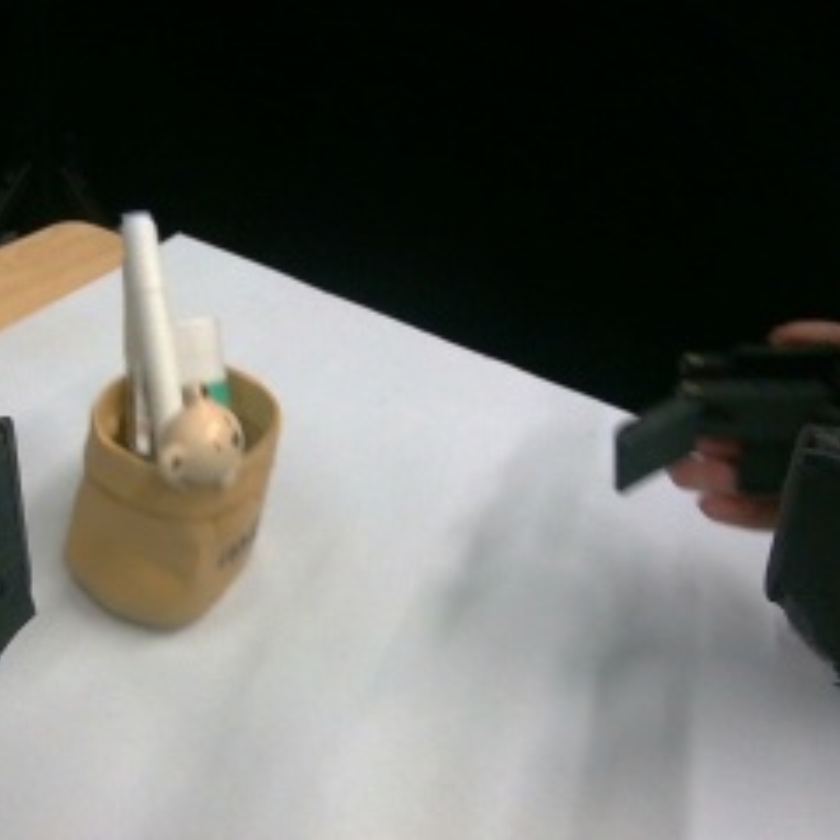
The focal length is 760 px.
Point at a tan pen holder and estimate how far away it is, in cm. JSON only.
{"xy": [159, 551], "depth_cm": 27.5}
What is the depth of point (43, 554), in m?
0.317
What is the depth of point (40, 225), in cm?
141.1
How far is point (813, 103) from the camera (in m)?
0.884
